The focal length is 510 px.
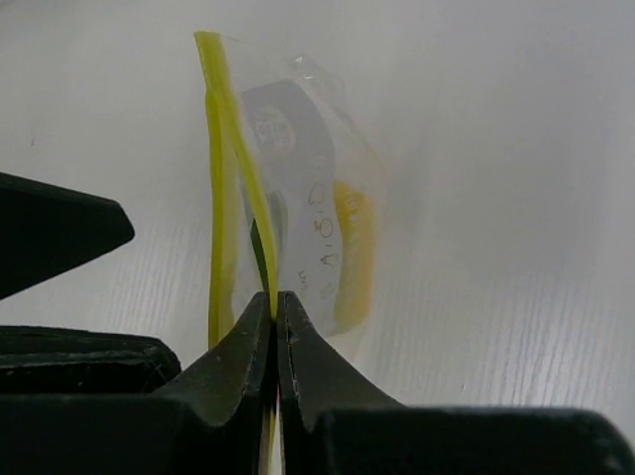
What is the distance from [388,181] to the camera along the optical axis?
313mm

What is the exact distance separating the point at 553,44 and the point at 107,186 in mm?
302

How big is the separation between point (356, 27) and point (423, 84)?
5.9cm

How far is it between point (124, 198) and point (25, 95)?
0.395 ft

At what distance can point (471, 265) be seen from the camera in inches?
11.83

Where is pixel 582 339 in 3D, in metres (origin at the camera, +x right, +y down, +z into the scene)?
(0.147, 0.057, 0.287)

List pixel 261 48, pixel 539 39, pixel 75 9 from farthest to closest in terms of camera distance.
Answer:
pixel 75 9 > pixel 261 48 > pixel 539 39

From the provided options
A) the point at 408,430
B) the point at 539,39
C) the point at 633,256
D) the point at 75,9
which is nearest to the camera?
the point at 408,430

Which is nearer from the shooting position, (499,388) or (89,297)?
(499,388)

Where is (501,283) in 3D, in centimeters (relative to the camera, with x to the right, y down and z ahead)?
(10.6, 2.6, 29.7)

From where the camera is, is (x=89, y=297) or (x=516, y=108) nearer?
(x=516, y=108)

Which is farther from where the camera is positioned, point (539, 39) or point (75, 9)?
point (75, 9)

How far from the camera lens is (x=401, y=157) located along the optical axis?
31.3 centimetres

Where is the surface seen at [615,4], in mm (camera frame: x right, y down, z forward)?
(174, -137, 302)

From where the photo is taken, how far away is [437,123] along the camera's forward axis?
0.312 m

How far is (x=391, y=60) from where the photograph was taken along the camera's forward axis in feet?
1.053

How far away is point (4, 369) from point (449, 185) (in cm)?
26.8

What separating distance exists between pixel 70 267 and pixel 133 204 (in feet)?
0.669

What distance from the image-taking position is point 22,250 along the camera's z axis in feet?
0.451

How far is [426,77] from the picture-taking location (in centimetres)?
31.6

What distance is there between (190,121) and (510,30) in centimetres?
21.2

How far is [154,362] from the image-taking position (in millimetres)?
97

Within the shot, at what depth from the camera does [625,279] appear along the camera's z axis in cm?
28.6
